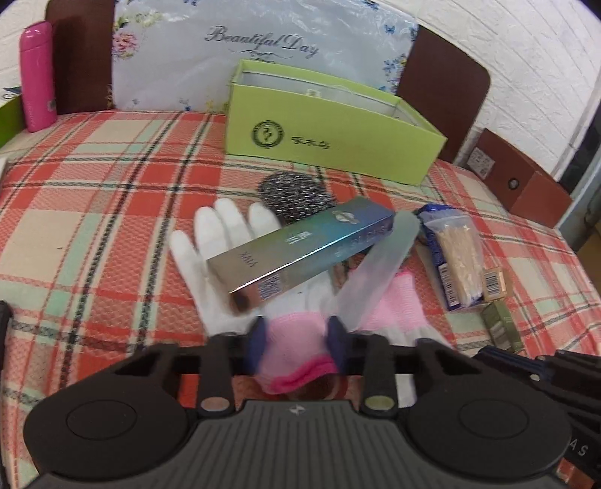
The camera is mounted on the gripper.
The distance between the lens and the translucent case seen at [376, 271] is 8.5 in.
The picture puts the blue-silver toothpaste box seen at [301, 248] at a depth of 7.2 in.
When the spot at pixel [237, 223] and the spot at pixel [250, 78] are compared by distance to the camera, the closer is the spot at pixel [237, 223].
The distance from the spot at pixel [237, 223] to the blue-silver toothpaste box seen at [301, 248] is 2.6 in.
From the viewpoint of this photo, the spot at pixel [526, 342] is 9.1 in away.
